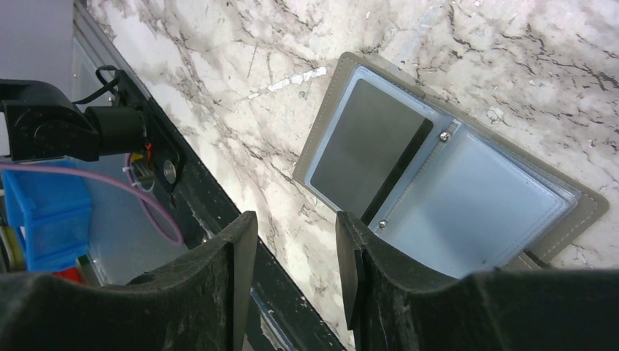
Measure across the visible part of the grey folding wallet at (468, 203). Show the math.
Physical size ≈ 15.6 cm
Opposite edges: (319, 112), (554, 255)
Apparent size = sqrt((554 - 319)^2 + (255 - 112)^2) = 275 px
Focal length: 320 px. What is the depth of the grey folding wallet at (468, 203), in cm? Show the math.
Distance = focal length * physical size / apparent size = 320 * 15.6 / 275 = 18.2 cm
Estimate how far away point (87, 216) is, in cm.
69.4
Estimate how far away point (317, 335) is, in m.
0.290
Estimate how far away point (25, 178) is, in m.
0.630
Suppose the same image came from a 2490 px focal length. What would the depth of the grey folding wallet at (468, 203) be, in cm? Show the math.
Distance = focal length * physical size / apparent size = 2490 * 15.6 / 275 = 141.3 cm
